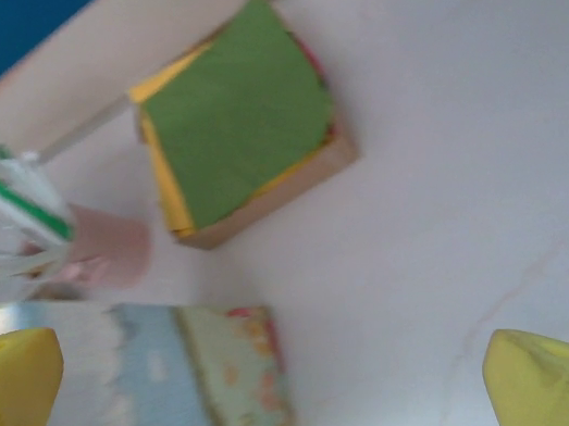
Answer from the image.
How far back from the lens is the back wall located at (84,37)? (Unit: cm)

52.9

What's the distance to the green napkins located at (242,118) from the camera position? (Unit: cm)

44.2

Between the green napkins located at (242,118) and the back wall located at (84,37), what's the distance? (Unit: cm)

26.3

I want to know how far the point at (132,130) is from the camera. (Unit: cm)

59.8

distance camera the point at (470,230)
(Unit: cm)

37.0

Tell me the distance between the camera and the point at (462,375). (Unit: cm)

35.0

